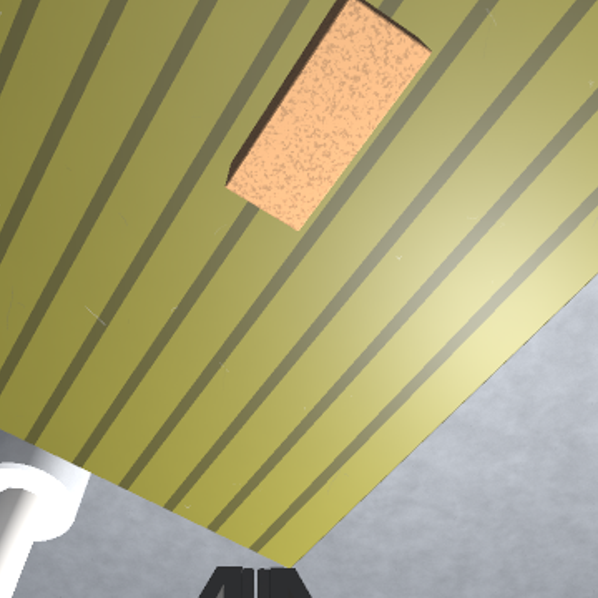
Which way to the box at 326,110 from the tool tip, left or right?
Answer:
right
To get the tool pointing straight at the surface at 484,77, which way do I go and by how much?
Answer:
right by 124 mm, up by 22 mm
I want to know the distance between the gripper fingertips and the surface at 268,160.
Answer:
approx. 262 mm
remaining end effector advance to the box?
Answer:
approx. 262 mm
